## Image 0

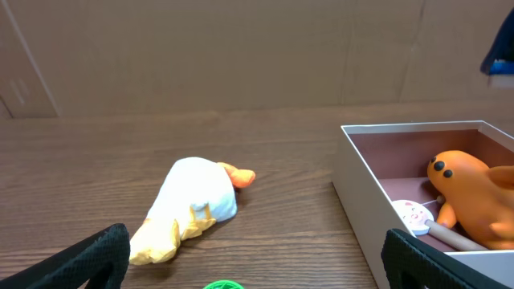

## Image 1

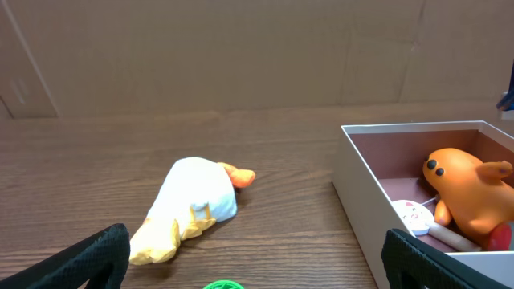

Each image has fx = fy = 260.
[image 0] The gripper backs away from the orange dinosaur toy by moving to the left.
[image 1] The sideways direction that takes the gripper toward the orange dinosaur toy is right.
